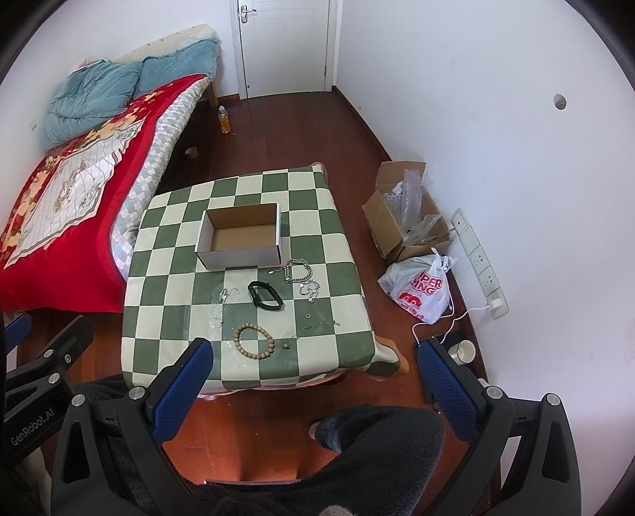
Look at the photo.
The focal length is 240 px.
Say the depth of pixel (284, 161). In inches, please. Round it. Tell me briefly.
54 inches.
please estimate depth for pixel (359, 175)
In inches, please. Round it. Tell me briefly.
The depth is 53 inches.
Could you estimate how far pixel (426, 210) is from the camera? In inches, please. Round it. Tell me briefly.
About 39 inches from the camera.
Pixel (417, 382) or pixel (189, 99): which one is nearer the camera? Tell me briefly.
Looks like pixel (417, 382).
